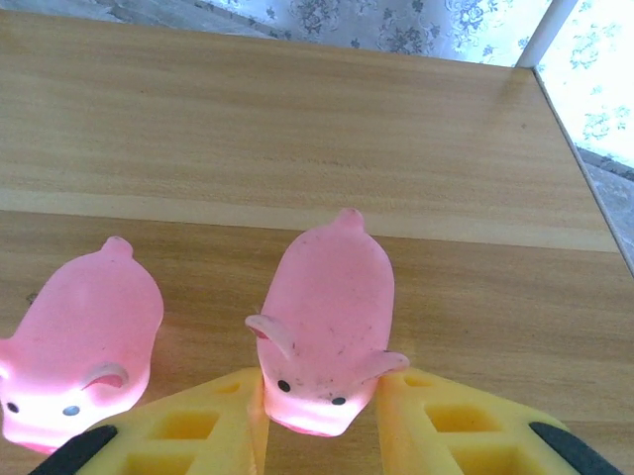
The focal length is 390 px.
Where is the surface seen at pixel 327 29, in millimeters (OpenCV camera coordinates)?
(11, -255, 469)

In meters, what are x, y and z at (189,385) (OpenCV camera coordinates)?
(-0.036, 0.041, 0.106)

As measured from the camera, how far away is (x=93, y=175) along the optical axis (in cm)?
14.0

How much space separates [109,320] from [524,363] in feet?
0.392

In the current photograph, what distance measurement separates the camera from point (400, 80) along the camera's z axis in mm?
193

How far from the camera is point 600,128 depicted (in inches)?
16.44

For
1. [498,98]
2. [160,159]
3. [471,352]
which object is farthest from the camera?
[498,98]

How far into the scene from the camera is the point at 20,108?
15.4cm

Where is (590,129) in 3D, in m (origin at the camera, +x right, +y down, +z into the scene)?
(0.300, -0.120, 0.421)

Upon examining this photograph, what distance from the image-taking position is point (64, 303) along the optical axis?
8.7 cm

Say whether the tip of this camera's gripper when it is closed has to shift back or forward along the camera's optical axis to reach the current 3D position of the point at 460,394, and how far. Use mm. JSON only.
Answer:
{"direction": "back", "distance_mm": 20}

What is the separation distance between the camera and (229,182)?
14.6 centimetres

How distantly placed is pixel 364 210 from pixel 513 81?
12.8 cm

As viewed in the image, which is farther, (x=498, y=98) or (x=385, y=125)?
(x=498, y=98)

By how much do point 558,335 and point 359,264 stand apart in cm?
8.5

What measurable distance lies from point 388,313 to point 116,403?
0.065 metres

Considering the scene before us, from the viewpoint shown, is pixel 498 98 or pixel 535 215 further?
pixel 498 98

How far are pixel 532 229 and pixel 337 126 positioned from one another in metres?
0.090

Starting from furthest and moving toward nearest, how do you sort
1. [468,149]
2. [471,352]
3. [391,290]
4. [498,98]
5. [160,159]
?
1. [498,98]
2. [468,149]
3. [160,159]
4. [471,352]
5. [391,290]

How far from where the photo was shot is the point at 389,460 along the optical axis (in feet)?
0.263

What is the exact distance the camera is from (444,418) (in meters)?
0.072

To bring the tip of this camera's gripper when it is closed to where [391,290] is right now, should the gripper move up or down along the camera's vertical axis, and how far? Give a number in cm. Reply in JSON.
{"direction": "up", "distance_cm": 2.3}

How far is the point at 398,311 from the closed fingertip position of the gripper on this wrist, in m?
0.043

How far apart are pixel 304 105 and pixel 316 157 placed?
0.032 m

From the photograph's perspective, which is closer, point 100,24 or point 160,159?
point 160,159

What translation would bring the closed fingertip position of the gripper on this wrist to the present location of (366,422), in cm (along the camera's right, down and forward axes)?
(1.2, 1.6, 1.3)

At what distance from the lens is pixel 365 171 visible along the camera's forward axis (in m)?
0.157
